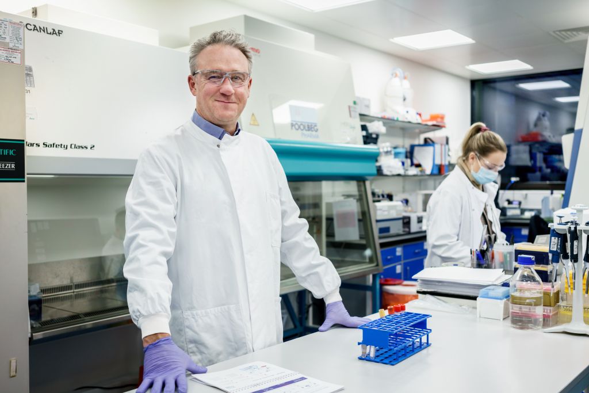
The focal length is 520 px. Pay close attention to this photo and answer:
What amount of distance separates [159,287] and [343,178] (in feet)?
6.70

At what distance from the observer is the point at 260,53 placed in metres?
2.90

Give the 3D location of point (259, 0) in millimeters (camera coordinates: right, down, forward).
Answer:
(-252, -1392, 3715)

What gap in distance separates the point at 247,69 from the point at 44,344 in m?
1.86

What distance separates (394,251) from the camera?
174 inches

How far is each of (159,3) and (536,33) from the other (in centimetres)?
326

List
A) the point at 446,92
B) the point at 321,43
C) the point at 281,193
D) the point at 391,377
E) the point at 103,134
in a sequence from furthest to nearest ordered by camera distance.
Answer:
the point at 446,92 > the point at 321,43 > the point at 103,134 > the point at 281,193 > the point at 391,377

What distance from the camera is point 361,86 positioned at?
4980 millimetres

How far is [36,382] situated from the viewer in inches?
102

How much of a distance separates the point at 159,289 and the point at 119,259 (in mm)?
1399

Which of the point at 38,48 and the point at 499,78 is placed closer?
the point at 38,48

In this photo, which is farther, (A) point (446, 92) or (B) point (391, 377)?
(A) point (446, 92)

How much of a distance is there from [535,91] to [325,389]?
631 centimetres

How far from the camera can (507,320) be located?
1731mm

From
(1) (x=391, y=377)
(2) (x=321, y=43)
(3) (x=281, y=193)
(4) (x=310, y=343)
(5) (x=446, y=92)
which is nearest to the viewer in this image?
(1) (x=391, y=377)

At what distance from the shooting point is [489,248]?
231 centimetres

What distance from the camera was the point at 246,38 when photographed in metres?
2.80

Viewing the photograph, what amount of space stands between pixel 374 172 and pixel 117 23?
1.78 m

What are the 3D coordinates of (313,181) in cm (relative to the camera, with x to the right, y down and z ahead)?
(11, -9, 319)

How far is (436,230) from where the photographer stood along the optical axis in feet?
8.92

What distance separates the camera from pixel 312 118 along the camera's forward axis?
3.15 m

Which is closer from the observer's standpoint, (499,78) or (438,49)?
(438,49)

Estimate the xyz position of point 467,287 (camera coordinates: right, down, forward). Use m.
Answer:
(0.62, 0.33, 1.87)
